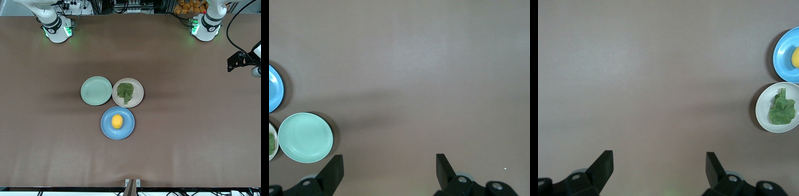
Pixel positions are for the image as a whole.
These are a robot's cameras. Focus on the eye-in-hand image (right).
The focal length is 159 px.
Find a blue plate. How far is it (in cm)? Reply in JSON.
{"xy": [782, 61], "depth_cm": 58.2}
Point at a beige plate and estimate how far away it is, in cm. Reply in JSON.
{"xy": [764, 118], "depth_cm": 61.9}
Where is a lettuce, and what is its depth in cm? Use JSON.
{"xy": [781, 109], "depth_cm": 60.4}
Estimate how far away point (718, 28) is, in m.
0.56
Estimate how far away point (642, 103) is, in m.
0.61
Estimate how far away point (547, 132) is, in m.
0.62
